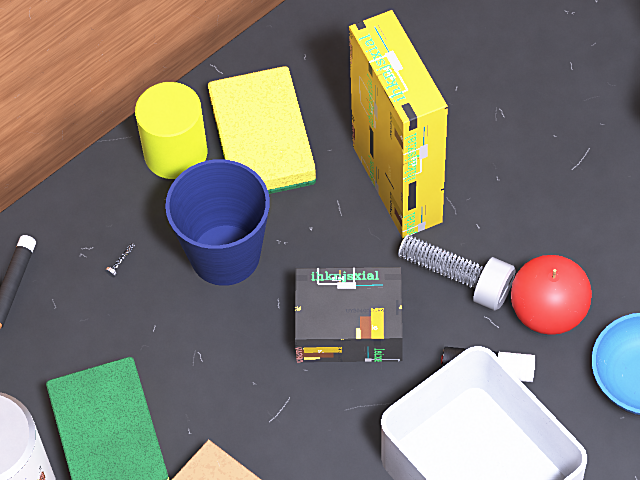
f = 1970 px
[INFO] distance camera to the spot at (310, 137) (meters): 1.63
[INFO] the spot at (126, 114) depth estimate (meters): 2.14
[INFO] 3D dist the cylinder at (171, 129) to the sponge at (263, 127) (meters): 0.09
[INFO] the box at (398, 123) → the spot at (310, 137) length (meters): 0.19
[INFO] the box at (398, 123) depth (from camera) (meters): 1.45
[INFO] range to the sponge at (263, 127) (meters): 1.61
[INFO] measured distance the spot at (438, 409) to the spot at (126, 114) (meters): 0.75
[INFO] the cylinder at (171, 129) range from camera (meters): 1.56
